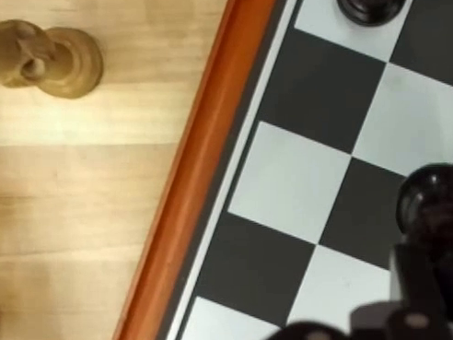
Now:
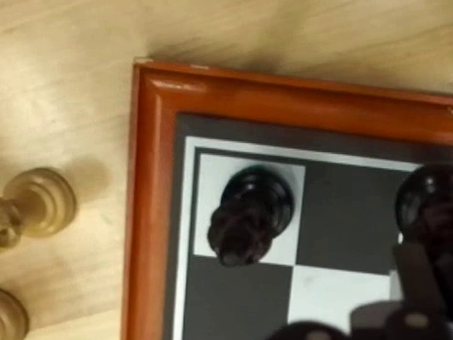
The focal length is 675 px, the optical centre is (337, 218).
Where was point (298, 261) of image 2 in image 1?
[392, 59]
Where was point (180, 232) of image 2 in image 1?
[286, 2]
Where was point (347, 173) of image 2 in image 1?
out of view
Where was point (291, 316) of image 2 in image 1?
[370, 116]
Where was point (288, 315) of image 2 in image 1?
[368, 114]
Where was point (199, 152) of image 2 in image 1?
out of view
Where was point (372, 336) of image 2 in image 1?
on the gripper
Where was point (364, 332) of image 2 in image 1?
on the gripper
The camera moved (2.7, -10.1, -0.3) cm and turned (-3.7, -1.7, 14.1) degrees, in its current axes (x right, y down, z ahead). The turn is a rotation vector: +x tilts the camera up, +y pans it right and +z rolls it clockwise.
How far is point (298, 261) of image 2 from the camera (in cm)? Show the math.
In image 1: (392, 59)
Lens distortion: small
Corrected for the turn = (392, 59) rotated by (3.7, 1.7, -14.1) degrees = (367, 1)
Parallax in y = 1 - 261 = -260 px
Pixels from centre = 1 - 218 = -217 px
Depth = (focal length * move down - pixels from centre * move ahead) / parallax = (675 * (-10.1) - (-217) * (-0.3)) / (-260) = (-6817.5 - 65.1) / (-260) = -6882.6 / (-260) = 26.5 cm
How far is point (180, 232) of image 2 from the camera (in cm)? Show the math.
In image 1: (286, 2)
Lens distortion: small
Corrected for the turn = (286, 2) rotated by (3.7, 1.7, -14.1) degrees = (248, -29)
Parallax in y = -29 - 232 = -261 px
Pixels from centre = -29 - 218 = -247 px
Depth = (focal length * move down - pixels from centre * move ahead) / parallax = (675 * (-10.1) - (-247) * (-0.3)) / (-261) = (-6817.5 - 74.1) / (-261) = -6891.6 / (-261) = 26.4 cm
